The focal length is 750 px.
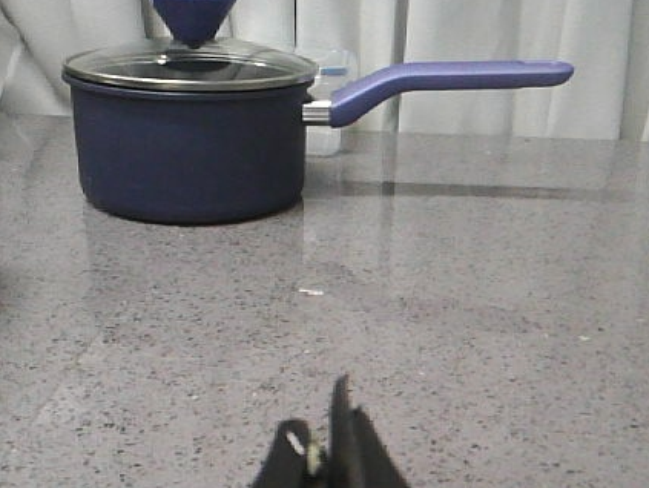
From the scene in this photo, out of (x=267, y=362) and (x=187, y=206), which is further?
(x=187, y=206)

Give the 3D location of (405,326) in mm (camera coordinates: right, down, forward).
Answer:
(39, 39, 354)

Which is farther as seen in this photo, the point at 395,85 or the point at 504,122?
the point at 504,122

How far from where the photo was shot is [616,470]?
0.838 ft

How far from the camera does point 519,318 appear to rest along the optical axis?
0.364m

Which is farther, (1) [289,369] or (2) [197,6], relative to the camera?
(2) [197,6]

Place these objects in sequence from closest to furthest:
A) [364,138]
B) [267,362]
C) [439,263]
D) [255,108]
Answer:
[267,362], [439,263], [255,108], [364,138]

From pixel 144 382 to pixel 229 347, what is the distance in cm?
4.3

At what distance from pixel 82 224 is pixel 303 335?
0.209 m

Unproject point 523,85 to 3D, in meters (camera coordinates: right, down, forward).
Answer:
(0.130, -0.103, 0.497)

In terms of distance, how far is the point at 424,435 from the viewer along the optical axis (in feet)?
0.893

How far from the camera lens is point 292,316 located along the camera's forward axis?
1.187 feet

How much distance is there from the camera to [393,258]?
0.436m

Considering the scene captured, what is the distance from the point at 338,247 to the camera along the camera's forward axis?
450 mm

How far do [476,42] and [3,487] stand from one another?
0.599 meters

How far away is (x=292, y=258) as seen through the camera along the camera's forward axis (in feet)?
1.421

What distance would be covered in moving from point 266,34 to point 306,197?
25.6cm

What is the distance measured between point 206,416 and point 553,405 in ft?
0.440

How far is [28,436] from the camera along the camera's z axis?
0.886 feet

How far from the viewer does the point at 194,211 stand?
48.1 centimetres

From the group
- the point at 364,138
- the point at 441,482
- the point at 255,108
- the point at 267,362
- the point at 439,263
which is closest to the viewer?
the point at 441,482

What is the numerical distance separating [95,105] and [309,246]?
159 mm

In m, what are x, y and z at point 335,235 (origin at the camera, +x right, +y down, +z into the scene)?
(0.007, -0.005, 0.470)
